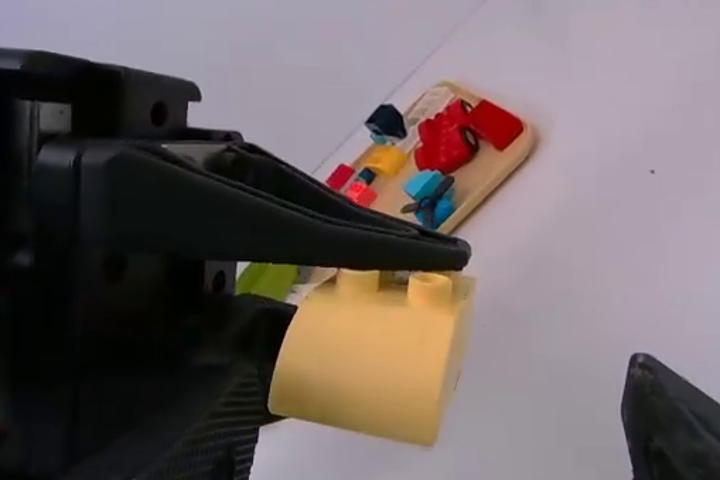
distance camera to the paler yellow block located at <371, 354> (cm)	10
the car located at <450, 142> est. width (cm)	6
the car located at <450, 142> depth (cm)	54
